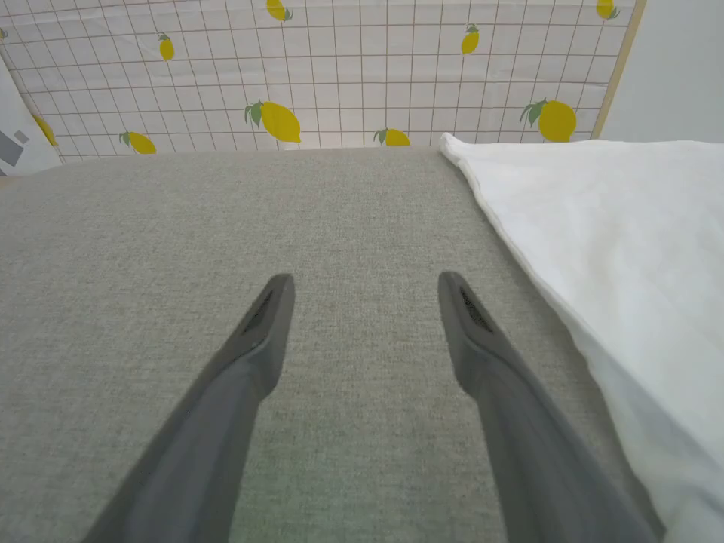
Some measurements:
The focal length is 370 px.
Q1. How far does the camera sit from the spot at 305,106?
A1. Estimated at 78.0 cm.

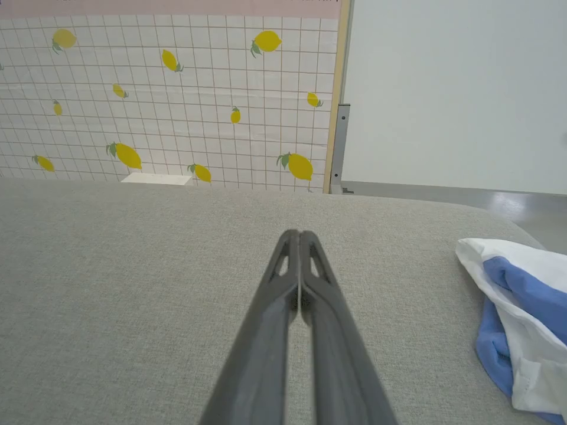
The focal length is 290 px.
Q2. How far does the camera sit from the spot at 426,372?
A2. Estimated at 21.4 cm.

